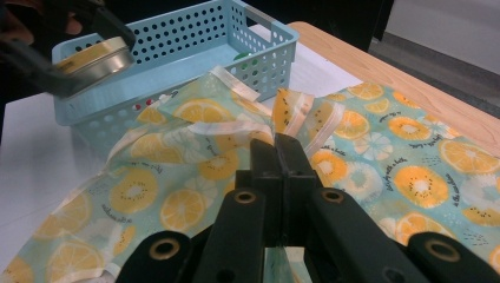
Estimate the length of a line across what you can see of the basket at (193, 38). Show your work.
Physical span ≈ 29.1 cm
Edge pixels: (55, 110), (291, 29)
Span in the image = √((291 - 55)² + (110 - 29)²) = 250 px
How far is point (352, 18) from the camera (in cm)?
129.8
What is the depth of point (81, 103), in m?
0.334
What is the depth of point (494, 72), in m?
1.286
